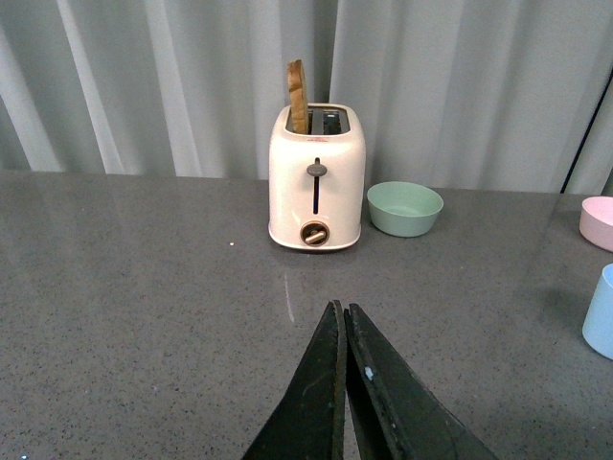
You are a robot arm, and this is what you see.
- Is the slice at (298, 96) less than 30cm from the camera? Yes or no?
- No.
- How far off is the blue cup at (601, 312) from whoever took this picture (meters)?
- 0.397m.
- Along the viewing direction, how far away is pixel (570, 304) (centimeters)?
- 47.2cm.
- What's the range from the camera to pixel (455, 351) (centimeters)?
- 40.5cm.
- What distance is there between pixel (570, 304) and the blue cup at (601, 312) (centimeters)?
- 7.8cm.
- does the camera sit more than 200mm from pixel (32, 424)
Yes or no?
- Yes.
